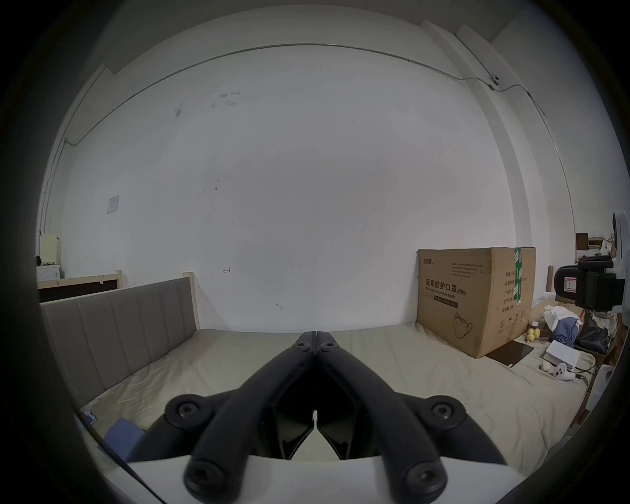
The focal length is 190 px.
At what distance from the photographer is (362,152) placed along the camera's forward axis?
1129 millimetres

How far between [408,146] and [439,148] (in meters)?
0.331

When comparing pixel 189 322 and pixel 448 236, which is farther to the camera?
pixel 448 236

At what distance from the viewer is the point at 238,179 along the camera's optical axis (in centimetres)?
109.4

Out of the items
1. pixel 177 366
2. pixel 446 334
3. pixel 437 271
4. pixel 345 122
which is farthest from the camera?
pixel 345 122

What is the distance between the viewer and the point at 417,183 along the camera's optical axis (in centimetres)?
114.1

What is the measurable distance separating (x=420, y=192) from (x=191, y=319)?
1.763m

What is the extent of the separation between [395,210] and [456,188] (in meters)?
0.641

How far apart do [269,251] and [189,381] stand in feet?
2.687

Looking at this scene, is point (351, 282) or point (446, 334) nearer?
point (446, 334)

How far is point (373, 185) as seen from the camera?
44.53 inches

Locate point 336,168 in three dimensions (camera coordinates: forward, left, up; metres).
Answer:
(1.122, -0.134, 0.543)

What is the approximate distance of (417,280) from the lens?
3.750ft

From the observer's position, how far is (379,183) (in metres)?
1.132

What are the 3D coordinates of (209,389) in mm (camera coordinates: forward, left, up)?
(479, 384, -494)

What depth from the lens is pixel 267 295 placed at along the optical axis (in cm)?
109.8

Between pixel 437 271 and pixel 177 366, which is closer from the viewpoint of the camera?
pixel 177 366

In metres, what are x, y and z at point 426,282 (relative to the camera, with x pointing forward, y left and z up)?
(1.041, -0.705, -0.189)

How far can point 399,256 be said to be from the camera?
1137 mm

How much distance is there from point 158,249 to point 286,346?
3.759ft

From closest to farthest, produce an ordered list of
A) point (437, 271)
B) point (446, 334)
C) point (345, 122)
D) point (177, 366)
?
point (177, 366) → point (446, 334) → point (437, 271) → point (345, 122)

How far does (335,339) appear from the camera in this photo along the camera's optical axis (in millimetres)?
969

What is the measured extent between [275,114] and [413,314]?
174.6cm
